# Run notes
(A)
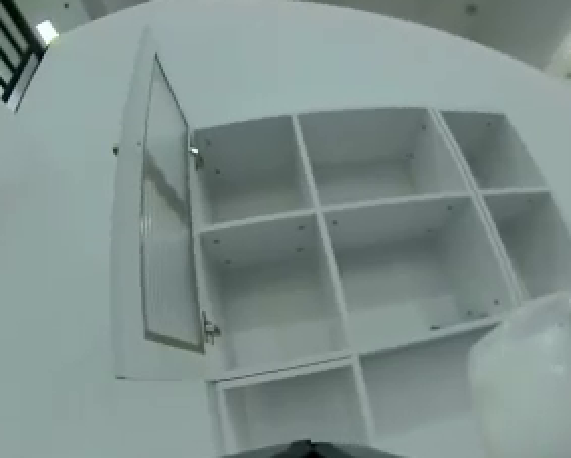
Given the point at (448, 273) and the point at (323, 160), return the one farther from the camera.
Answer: The point at (323, 160) is farther.
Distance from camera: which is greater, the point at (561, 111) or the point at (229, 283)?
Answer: The point at (561, 111).
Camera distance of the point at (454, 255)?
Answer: About 80.0 cm from the camera.
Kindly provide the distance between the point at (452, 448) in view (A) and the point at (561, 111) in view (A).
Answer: roughly 174.9 cm
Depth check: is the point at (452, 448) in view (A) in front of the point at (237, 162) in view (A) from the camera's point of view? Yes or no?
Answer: Yes.
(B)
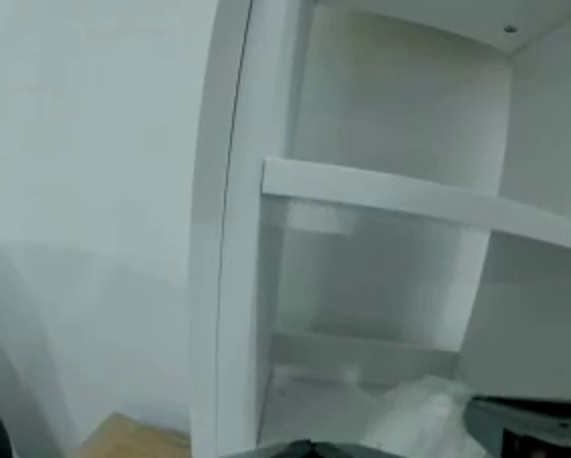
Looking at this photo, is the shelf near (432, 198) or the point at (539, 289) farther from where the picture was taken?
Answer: The point at (539, 289), it's more distant.
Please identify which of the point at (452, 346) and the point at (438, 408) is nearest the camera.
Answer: It's the point at (438, 408).
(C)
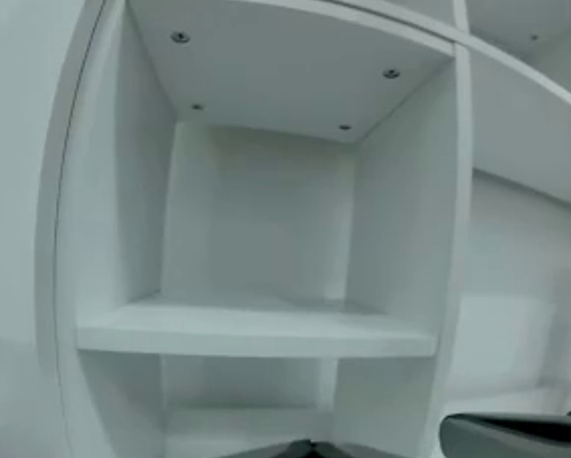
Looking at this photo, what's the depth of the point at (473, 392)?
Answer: I'd say 42.6 cm.
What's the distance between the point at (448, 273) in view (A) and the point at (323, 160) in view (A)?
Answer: Roughly 53.6 cm.
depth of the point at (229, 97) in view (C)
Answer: The depth is 36.6 cm.
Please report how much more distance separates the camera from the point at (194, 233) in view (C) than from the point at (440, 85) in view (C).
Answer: Around 12.2 cm deeper.
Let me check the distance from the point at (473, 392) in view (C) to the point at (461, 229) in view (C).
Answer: Somewhere around 38.3 cm.
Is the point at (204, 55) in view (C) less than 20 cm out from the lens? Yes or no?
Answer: No.
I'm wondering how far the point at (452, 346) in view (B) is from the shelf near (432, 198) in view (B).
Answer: Around 37.9 cm, point to point.
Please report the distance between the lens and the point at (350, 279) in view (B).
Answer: Estimated at 40.3 cm.
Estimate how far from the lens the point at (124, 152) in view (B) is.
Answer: 40.2 cm.
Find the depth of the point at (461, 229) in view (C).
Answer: That's 24.2 cm.
